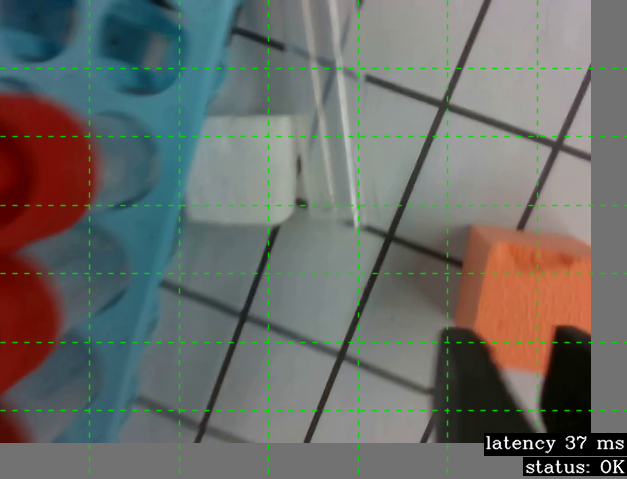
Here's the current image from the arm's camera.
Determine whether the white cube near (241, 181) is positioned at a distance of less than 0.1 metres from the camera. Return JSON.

{"answer": false}

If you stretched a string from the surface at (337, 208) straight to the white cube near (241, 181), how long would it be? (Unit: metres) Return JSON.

{"answer_m": 0.047}

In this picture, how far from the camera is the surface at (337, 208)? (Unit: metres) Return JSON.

{"answer_m": 0.231}

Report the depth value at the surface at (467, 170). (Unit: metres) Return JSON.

{"answer_m": 0.222}

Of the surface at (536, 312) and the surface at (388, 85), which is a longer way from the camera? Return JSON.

{"answer": "surface at (388, 85)"}

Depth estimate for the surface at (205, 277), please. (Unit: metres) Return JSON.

{"answer_m": 0.242}

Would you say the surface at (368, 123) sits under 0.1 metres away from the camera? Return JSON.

{"answer": false}

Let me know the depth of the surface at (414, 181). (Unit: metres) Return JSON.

{"answer_m": 0.225}

